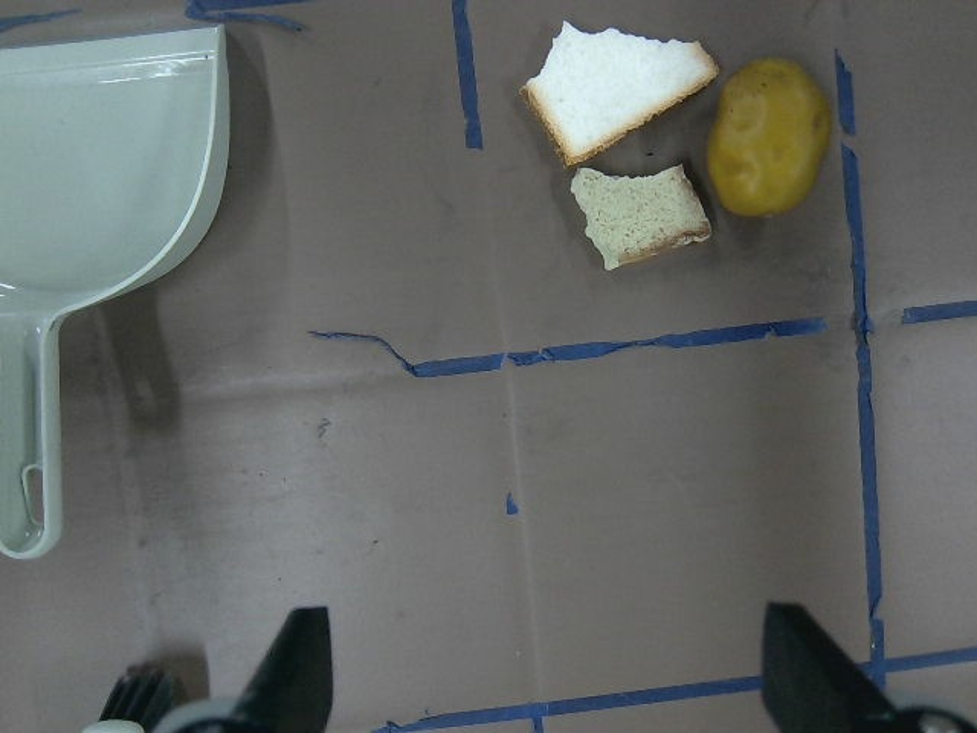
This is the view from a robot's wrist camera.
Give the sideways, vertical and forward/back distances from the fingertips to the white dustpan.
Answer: Head 24.6 centimeters to the left, 17.4 centimeters up and 29.6 centimeters forward.
